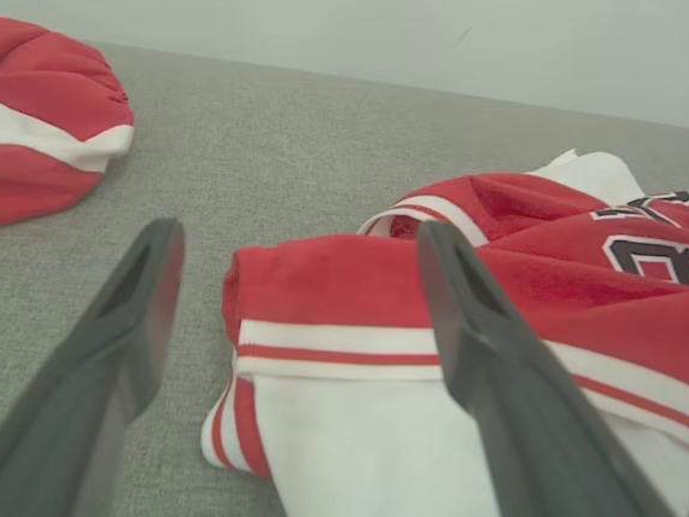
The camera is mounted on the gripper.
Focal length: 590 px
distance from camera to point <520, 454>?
about 72 mm
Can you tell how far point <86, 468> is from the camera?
about 68 mm
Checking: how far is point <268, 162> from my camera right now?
about 303 mm
